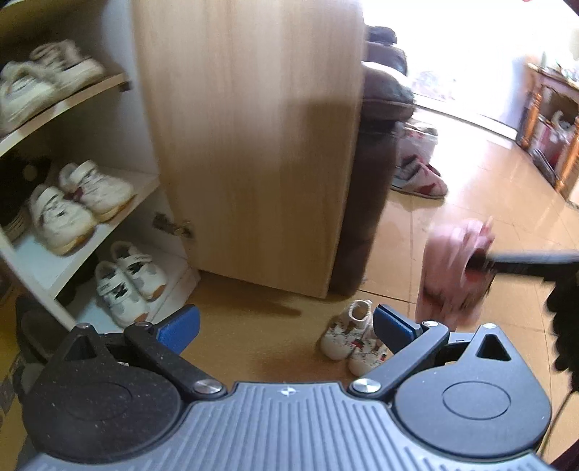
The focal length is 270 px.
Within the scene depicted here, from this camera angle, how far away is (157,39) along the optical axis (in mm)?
241

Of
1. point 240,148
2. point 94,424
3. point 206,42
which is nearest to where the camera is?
point 94,424

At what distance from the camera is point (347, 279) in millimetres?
552

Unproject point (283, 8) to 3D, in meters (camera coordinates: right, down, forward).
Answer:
(-0.004, -0.235, 0.199)

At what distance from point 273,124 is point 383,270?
1.643 feet

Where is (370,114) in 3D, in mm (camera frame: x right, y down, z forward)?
(99, -154, 292)

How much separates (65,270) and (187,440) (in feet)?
1.149

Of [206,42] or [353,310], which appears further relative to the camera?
[353,310]

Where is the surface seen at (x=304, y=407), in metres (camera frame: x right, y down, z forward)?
(0.004, 0.037, 0.054)

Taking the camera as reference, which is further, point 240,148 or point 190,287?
point 190,287

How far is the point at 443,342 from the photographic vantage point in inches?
3.22

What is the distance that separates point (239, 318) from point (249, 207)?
0.275m

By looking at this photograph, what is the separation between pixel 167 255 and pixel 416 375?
583 mm

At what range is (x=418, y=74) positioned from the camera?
1.727m

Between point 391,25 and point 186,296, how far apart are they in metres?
2.358

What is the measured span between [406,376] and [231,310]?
1.796ft

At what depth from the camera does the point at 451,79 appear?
1.627m

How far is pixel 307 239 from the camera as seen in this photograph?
419 mm

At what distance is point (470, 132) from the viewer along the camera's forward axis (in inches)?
62.13

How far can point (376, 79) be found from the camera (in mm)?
268

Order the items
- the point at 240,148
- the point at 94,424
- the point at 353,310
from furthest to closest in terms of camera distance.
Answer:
1. the point at 353,310
2. the point at 240,148
3. the point at 94,424

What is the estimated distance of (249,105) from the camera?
289 millimetres

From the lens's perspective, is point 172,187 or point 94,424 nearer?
point 94,424
